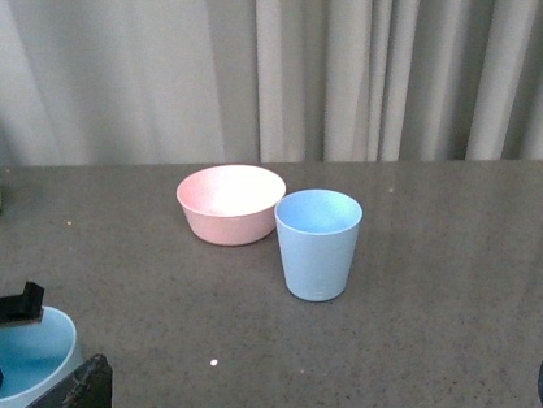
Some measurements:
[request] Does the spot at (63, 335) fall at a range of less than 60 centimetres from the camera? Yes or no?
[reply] Yes
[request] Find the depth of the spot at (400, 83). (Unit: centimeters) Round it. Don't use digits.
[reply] Sixty-nine centimetres
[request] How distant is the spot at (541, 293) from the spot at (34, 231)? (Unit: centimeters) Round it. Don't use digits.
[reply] Fifty-five centimetres
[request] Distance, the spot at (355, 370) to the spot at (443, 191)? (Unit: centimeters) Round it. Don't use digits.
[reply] Thirty-five centimetres
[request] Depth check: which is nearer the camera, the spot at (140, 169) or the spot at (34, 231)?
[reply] The spot at (34, 231)
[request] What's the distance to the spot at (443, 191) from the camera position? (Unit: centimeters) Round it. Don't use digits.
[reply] Sixty-seven centimetres
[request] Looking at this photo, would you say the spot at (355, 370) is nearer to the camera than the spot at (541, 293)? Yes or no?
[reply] Yes
